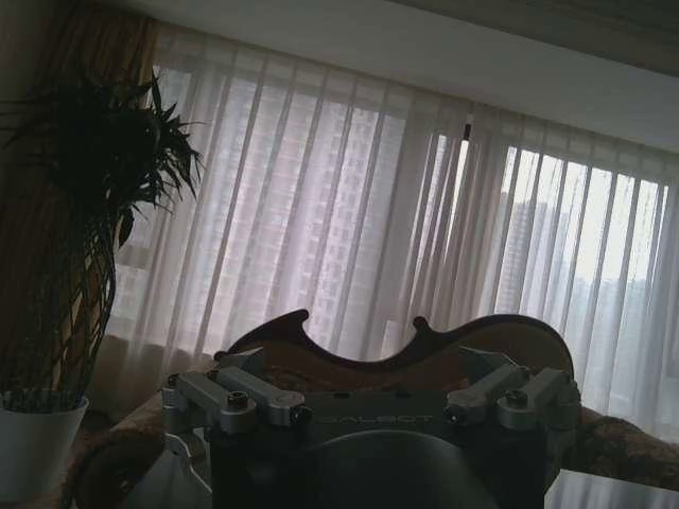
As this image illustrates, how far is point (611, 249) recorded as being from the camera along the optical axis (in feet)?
8.933

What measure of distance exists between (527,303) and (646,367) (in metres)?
0.903

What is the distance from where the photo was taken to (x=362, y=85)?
8.500 feet

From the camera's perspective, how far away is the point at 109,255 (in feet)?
5.687

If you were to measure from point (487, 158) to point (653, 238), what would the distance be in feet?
4.085

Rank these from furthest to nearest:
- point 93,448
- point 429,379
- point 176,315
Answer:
1. point 176,315
2. point 429,379
3. point 93,448

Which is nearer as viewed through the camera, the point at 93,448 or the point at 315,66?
the point at 93,448

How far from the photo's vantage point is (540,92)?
2.205 metres

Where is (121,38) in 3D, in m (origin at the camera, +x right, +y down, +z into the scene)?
(-1.228, -1.234, 2.321)

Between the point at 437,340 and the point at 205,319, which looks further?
the point at 205,319

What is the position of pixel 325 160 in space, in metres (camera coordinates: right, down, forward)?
(-0.096, -0.601, 2.548)

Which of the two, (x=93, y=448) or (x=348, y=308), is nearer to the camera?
(x=93, y=448)

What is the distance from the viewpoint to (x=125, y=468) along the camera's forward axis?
36.52 inches

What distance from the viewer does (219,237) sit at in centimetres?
246.6

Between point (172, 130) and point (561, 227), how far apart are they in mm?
2374

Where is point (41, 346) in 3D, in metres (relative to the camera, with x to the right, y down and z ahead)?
(-1.233, 0.359, 1.709)

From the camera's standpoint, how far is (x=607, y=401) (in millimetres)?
2657

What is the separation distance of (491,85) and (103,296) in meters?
2.180

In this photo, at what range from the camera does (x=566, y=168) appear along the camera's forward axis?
2733 millimetres

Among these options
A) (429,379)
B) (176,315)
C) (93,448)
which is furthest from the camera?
(176,315)

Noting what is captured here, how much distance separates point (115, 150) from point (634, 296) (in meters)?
3.094

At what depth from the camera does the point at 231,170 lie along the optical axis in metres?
2.494

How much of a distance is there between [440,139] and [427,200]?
40.7 centimetres
